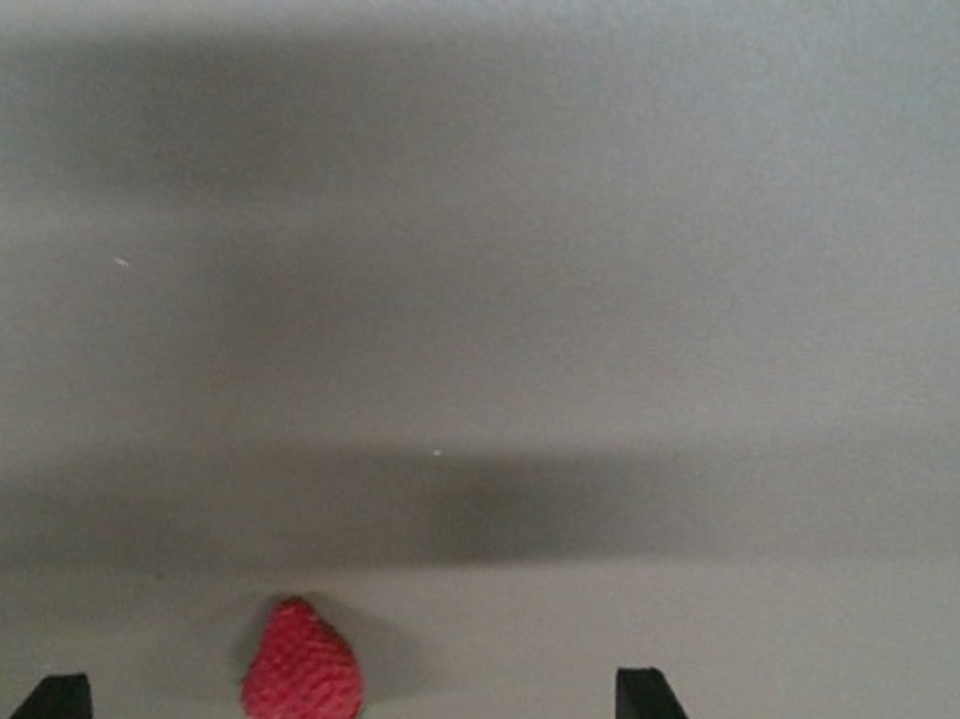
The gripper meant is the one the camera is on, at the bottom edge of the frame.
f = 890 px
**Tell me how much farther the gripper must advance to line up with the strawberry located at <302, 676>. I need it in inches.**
2.1 inches.

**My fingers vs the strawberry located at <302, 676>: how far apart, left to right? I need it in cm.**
Looks like 1.7 centimeters left.

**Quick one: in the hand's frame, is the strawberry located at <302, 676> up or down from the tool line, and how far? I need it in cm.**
It's 2.5 centimeters down in the gripper's frame.

